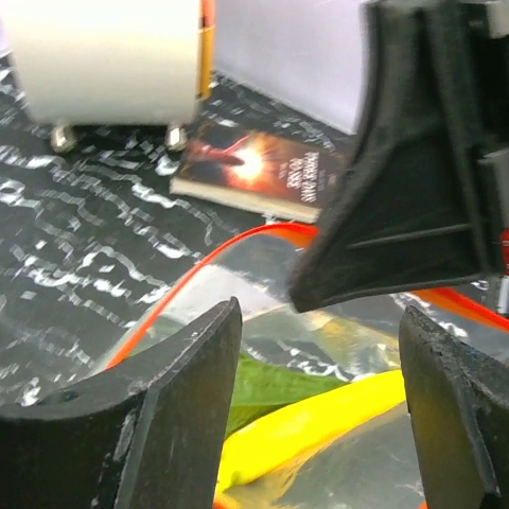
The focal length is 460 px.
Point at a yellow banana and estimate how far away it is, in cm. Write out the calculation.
Pixel: (308, 423)
Opposite edges: (294, 403), (316, 448)
Span in the image = √((316 − 294)² + (448 − 403)²) = 50 px
Actual span ≈ 3.3 cm
Depth = focal length × actual span ÷ span in the image = 460 × 3.3 ÷ 50 = 30.4 cm
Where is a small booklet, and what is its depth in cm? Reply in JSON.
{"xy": [248, 170], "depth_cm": 57.2}
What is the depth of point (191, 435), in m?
0.099
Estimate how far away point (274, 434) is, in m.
0.303
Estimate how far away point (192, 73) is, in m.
0.464
